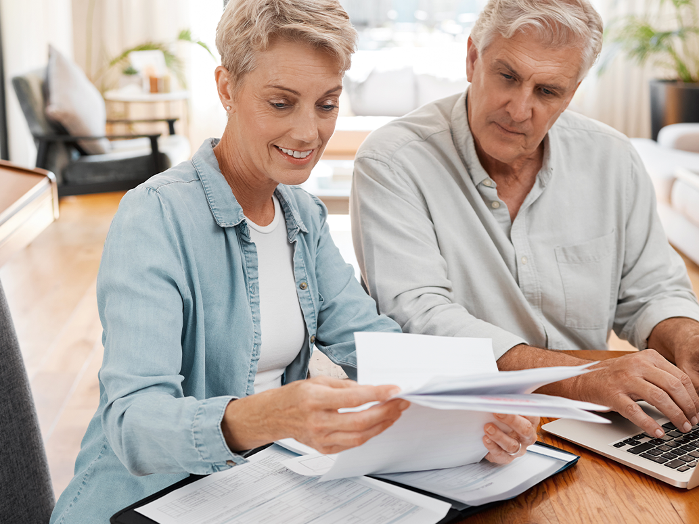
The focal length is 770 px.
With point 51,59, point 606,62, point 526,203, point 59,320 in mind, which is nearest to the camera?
point 526,203

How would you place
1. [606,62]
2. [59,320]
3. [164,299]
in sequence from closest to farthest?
[164,299]
[59,320]
[606,62]

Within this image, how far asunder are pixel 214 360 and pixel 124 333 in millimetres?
205

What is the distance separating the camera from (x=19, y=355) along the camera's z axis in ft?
3.58

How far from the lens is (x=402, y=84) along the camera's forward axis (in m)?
5.99

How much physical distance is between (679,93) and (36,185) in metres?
4.55

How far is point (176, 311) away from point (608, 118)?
20.6 feet

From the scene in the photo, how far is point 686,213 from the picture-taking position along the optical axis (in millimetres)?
3905

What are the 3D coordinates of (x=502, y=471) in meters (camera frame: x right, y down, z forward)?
(0.17, 0.24, 0.85)

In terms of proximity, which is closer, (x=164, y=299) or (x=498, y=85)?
(x=164, y=299)

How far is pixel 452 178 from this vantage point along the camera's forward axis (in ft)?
4.80

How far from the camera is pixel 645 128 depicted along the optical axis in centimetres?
655

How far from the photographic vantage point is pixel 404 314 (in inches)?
51.4

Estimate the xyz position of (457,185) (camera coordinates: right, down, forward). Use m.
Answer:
(0.21, -0.15, 1.46)

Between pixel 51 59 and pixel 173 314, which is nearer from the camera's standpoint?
pixel 173 314

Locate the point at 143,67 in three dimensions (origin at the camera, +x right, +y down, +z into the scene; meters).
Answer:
(-1.59, -1.51, 6.05)

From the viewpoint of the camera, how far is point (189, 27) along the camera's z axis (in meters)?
6.60

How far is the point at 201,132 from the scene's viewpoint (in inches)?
265

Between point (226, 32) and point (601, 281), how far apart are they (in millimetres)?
867

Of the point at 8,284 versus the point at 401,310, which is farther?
the point at 8,284

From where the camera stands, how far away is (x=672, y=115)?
17.9 ft

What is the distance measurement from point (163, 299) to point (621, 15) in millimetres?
6362

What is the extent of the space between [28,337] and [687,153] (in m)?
3.81
